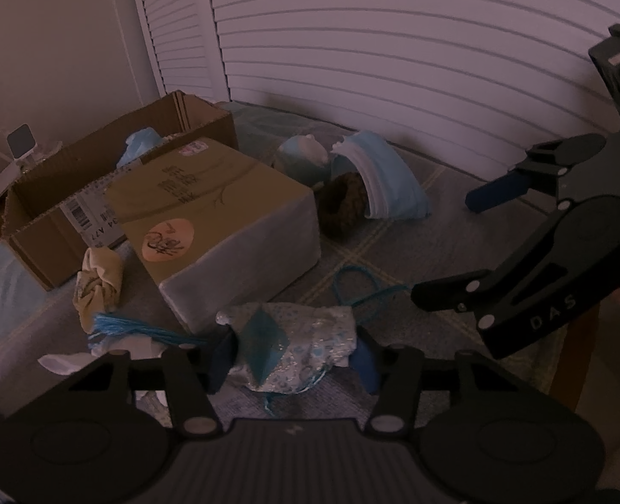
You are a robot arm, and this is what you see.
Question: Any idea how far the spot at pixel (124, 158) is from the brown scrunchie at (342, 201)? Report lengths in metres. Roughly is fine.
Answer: Roughly 0.22m.

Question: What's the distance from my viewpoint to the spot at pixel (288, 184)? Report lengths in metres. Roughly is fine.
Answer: 0.18m, roughly.

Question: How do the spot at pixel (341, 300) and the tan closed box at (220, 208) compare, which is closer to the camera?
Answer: Closer: the tan closed box at (220, 208)

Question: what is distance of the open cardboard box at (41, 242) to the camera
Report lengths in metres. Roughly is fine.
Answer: Its depth is about 0.18m.

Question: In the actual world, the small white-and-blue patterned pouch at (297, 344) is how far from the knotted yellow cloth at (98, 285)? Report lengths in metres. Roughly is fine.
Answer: Around 0.15m.

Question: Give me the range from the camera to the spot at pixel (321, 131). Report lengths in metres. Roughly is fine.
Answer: Approximately 0.33m.

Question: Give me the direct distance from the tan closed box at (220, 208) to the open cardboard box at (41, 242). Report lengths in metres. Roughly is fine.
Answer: Looks like 0.16m.

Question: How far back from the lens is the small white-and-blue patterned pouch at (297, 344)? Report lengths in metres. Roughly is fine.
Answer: It's 0.13m away.

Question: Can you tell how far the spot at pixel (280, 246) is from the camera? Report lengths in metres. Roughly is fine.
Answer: Close to 0.17m.

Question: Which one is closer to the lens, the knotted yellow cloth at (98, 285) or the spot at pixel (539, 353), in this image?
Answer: It looks like the spot at pixel (539, 353) is nearer.

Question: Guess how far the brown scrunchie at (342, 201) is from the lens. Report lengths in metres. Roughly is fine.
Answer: The depth is 0.21m.

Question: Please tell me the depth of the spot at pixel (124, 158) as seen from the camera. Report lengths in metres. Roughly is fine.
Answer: Around 0.27m.

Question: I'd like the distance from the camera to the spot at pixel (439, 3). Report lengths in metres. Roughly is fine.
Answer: Around 0.20m.

